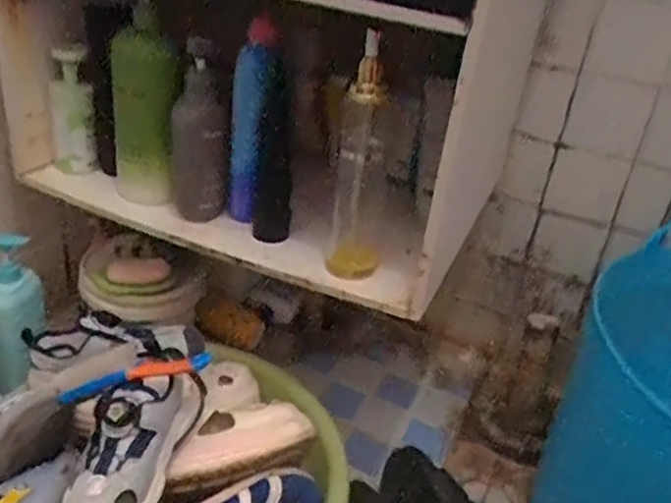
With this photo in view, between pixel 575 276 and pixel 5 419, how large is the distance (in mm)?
858

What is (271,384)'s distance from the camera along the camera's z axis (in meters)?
0.878

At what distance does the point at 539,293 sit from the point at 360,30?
0.682m

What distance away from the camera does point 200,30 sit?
0.716 m

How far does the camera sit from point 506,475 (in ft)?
3.376

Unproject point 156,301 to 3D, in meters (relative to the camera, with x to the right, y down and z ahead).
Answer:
(-0.264, 0.073, 0.963)

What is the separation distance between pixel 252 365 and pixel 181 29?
1.426ft

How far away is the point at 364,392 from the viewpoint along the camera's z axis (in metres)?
1.100

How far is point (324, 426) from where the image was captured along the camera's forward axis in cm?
82.0

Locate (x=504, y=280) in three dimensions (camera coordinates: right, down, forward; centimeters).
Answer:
(29.6, 5.1, 114.1)

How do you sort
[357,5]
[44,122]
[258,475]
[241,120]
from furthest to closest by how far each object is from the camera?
1. [44,122]
2. [241,120]
3. [258,475]
4. [357,5]

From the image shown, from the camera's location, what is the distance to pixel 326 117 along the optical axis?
69.8cm

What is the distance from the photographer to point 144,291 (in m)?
0.951

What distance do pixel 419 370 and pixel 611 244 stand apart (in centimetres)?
37.9

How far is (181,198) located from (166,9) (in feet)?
0.763

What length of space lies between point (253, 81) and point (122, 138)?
0.214 meters

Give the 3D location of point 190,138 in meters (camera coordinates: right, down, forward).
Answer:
(-0.178, -0.139, 0.795)

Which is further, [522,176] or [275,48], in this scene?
[522,176]

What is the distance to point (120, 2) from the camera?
75.2 centimetres

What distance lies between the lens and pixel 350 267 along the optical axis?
73.9cm

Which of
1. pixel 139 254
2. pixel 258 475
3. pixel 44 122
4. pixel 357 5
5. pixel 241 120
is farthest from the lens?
pixel 139 254

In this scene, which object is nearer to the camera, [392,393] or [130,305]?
[130,305]

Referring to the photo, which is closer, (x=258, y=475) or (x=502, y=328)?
(x=258, y=475)
